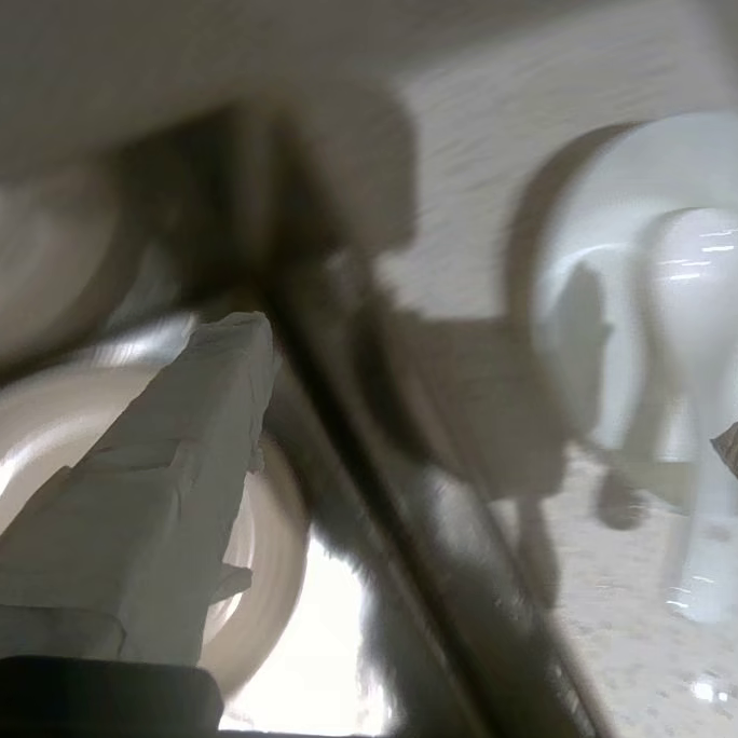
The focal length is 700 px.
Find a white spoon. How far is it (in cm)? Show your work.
Position in the image: (704, 260)
Edge pixels: (704, 208), (704, 622)
Span in pixels = 622 − 208 = 414 px
Actual span ≈ 14.7 cm
Distance from the camera = focal length × actual span / span in pixels = 700 × 14.7 / 414 = 24.9 cm
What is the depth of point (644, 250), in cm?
24.4
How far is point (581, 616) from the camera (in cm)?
23.9
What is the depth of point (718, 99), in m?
0.258
